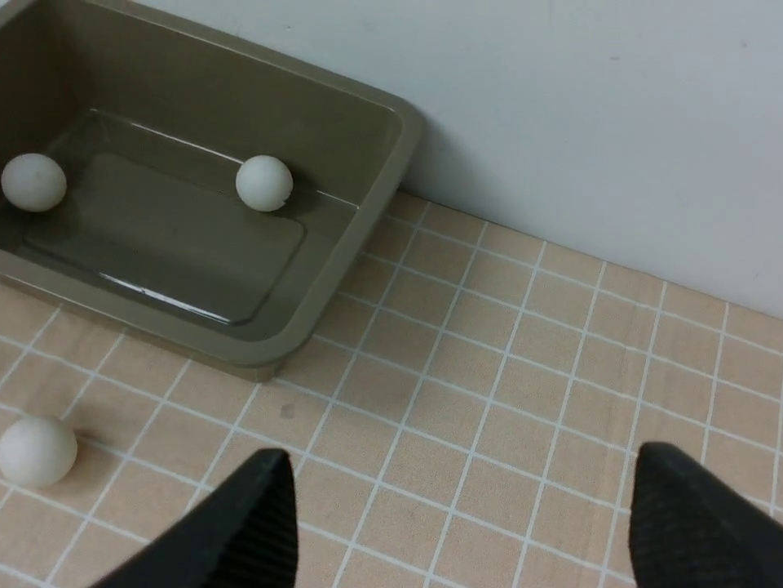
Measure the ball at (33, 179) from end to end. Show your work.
Physical size ≈ 3.9 cm
Edges: (33, 153), (33, 211)
Size in the image = 211 - 153 = 58 px
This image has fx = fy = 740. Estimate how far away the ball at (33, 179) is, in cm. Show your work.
Depth = focal length * physical size / size in the image = 740 * 3.9 / 58 = 49.8 cm
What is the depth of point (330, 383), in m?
0.485
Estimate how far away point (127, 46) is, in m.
0.537
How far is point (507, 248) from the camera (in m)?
0.566
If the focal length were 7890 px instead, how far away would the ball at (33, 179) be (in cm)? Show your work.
Depth = focal length * physical size / size in the image = 7890 * 3.9 / 58 = 530.5 cm
